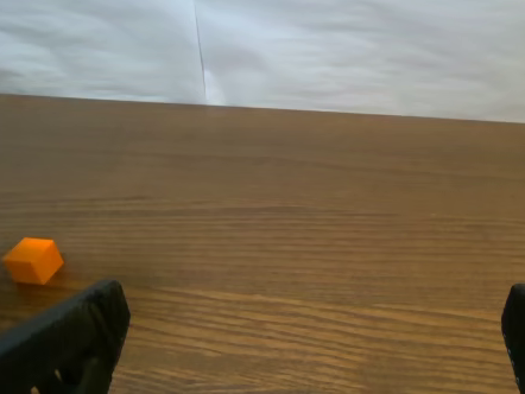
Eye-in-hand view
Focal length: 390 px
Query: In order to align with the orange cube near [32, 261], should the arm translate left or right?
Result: left
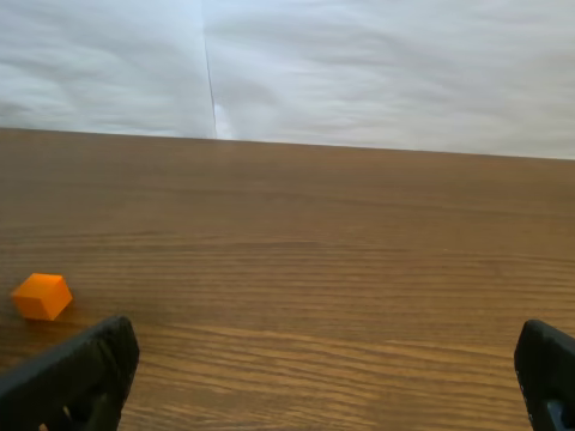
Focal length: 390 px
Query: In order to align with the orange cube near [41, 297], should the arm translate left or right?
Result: left
